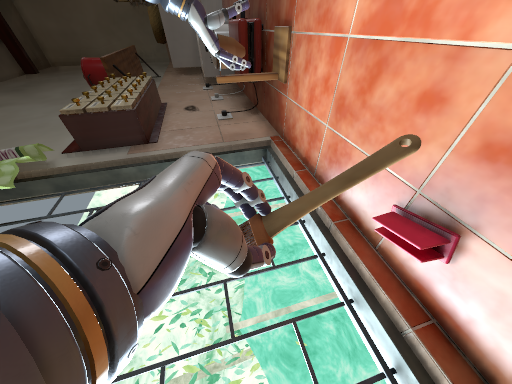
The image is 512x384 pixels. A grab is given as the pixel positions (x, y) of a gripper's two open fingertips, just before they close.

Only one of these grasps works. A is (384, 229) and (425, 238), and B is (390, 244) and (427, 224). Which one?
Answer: B

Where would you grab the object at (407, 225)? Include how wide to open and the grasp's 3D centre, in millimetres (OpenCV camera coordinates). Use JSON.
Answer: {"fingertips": [[389, 244], [390, 205]], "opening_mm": 79, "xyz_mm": [255, 64, 362]}

